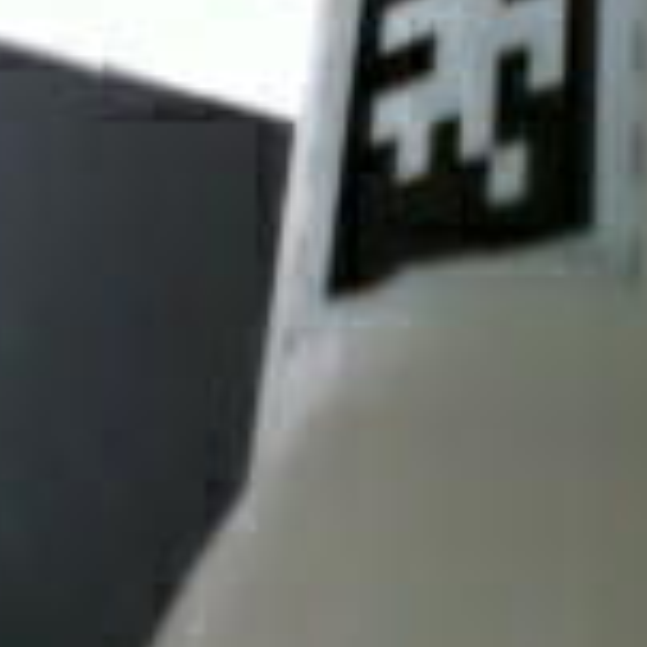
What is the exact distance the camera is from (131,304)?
269 mm

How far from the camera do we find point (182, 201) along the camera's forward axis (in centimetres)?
25.4

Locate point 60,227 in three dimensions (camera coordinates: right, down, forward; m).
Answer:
(-0.065, -0.014, 0.260)

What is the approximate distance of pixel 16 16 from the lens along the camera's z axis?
7.82 inches

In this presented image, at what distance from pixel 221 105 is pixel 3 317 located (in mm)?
74

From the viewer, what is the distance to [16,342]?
0.912 ft

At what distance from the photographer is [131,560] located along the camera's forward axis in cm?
31.3

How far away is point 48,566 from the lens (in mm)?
317

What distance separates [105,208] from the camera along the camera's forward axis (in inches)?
10.09

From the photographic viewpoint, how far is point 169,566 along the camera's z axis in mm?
313

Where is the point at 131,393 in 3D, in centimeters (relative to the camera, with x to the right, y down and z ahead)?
(-5.2, 1.1, 28.3)

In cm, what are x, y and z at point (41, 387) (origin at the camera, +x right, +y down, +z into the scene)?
(-7.6, 1.0, 28.5)

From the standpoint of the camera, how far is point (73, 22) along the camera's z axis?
19.8 cm
